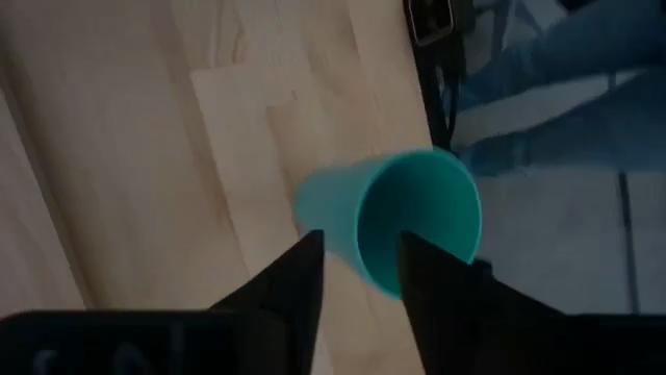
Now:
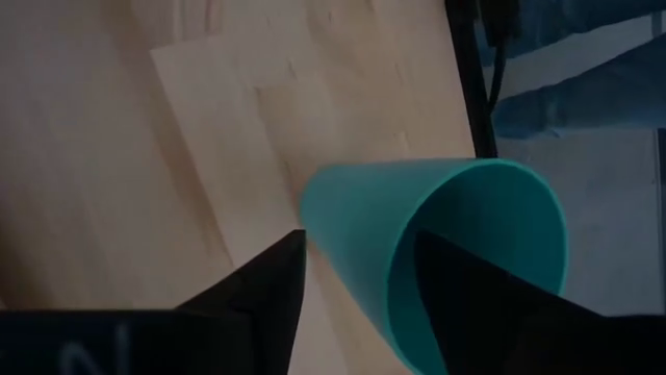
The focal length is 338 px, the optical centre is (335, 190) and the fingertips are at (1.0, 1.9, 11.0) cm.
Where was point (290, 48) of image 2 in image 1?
[295, 79]
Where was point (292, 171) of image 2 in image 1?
[291, 173]
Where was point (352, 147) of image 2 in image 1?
[337, 155]
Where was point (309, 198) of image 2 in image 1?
[303, 193]
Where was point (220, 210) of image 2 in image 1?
[232, 205]
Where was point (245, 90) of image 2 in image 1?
[260, 108]
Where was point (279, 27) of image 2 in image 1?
[287, 63]
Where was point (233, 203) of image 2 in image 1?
[244, 199]
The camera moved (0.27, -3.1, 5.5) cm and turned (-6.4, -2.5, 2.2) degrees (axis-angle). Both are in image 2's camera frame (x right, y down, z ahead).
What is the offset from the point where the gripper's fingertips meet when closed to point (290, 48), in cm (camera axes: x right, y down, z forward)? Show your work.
Same point in image 1: (295, 79)
Lens distortion: small
With the camera's turn undone = (295, 79) rotated by (6.4, 2.5, -2.2) degrees = (303, 37)
Shift in x = 303 − 290 = 13 px
Pixels from centre = 303 − 335 = -32 px
Depth = (focal length × move right − pixels from centre × move ahead) ÷ shift = (338 × 0.27 − (-32) × 5.5) ÷ 13 = (91.26 − (-176)) ÷ 13 = 267.26 ÷ 13 = 20.6 cm
Right of the camera = (x − centre x) × depth ÷ focal length = (290 − 335) × 20.6 ÷ 338 = -2.7 cm
Down from the camera = (y − centre y) × depth ÷ focal length = (48 − 190) × 20.6 ÷ 338 = -8.7 cm
Offset = (right, down, depth) − fingertips = (-2.7, -8.7, 20.6) − (1.0, 1.9, 11.0) = (-3.7, -10.6, 9.6) cm
Would closing now pinch that exact spot? no
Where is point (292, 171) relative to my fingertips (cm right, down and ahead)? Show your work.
Same point in image 1: (291, 173)
Lens distortion: small
With the camera's turn undone = (291, 173) rotated by (6.4, 2.5, -2.2) degrees = (304, 136)
Shift in y = 136 − 171 = -35 px
Pixels from centre = 136 − 190 = -54 px
Depth = (focal length × move down − pixels from centre × move ahead) ÷ shift = (338 × (-3.1) − (-54) × 5.5) ÷ (-35) = (-1047.8 − (-297)) ÷ (-35) = -750.8 ÷ (-35) = 21.5 cm
Right of the camera = (x − centre x) × depth ÷ focal length = (292 − 335) × 21.5 ÷ 338 = -2.7 cm
Down from the camera = (y − centre y) × depth ÷ focal length = (171 − 190) × 21.5 ÷ 338 = -1.2 cm
Offset = (right, down, depth) − fingertips = (-2.7, -1.2, 21.5) − (1.0, 1.9, 11.0) = (-3.7, -3.1, 10.5) cm
Would closing now pinch that exact spot? no
